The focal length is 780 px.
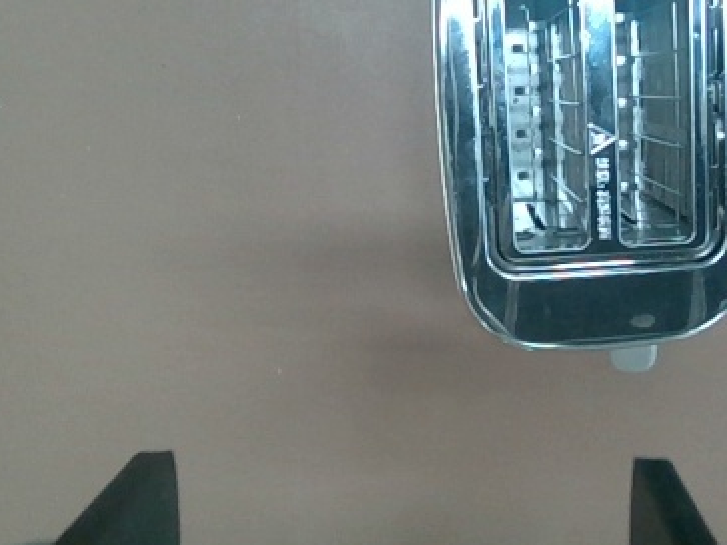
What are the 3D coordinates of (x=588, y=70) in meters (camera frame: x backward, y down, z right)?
(-0.357, -0.097, 0.108)

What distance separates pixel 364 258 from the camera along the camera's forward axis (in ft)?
1.887

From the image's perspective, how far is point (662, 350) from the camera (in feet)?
1.857

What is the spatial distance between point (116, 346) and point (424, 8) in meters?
0.339

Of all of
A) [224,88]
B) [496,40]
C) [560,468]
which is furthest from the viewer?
[560,468]

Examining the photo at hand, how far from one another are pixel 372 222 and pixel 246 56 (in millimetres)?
148

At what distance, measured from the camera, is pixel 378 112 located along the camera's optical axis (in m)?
0.548

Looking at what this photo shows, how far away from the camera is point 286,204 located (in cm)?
57.2

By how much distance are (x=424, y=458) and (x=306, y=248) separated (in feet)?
0.607

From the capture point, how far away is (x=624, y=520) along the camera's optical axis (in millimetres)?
602

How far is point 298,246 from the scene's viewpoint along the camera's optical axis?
1.899 ft

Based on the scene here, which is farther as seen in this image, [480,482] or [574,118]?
[480,482]

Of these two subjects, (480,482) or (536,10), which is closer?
(536,10)

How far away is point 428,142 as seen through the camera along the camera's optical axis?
1.802 feet

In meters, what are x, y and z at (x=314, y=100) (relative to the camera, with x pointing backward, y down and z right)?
(-0.552, -0.123, -0.034)

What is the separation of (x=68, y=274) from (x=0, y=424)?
0.132m

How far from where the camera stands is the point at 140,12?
55.2 centimetres

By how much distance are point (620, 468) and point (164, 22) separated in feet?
1.550

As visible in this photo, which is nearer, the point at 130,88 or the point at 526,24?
the point at 526,24

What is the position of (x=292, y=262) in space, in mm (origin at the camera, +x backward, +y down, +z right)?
(-582, -9, -51)

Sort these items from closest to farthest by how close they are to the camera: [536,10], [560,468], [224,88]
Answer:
[536,10] → [224,88] → [560,468]

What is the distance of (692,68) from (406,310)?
290mm

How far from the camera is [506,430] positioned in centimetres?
59.5
